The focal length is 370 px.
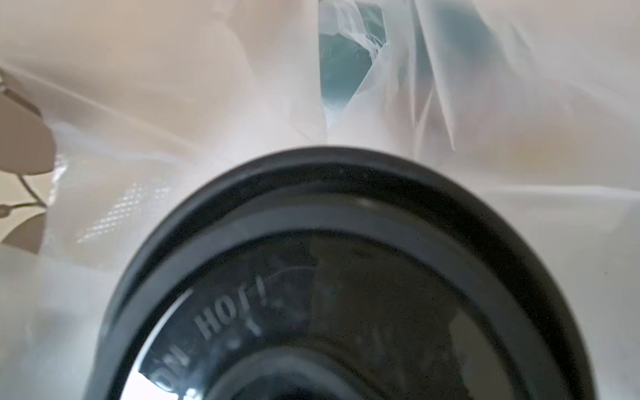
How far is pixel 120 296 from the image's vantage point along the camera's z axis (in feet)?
0.250

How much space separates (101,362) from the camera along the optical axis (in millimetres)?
72

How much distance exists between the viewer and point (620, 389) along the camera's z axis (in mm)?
228

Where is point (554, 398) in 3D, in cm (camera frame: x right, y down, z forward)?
(3.6, 2.8, 6.0)

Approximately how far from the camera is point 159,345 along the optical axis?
72 millimetres

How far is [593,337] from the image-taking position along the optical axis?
24.4cm

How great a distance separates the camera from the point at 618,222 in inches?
10.27

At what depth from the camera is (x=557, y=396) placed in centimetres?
6.0

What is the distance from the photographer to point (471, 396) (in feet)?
0.208

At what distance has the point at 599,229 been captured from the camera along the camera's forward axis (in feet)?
0.868
